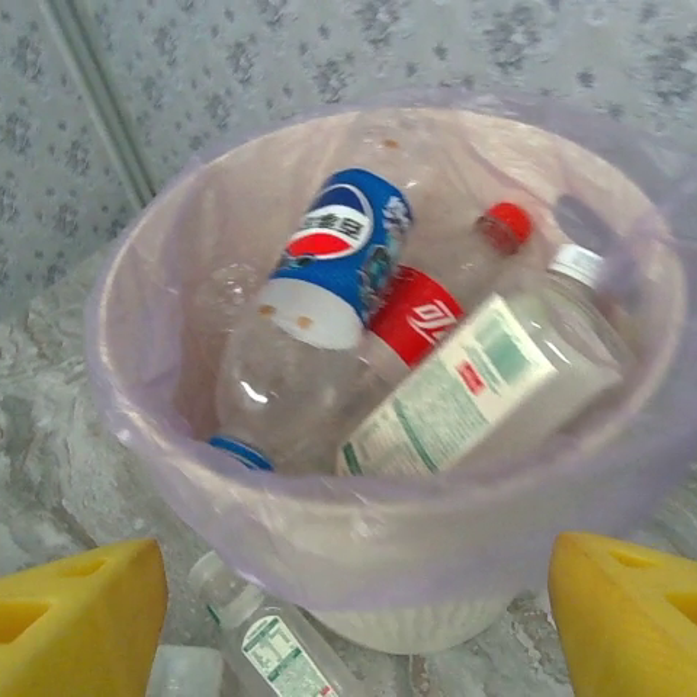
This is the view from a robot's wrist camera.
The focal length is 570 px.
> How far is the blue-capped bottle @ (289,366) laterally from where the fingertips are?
left: 2.8cm
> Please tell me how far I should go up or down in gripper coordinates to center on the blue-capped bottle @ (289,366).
down: 4.0cm
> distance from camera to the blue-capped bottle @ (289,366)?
24.7cm
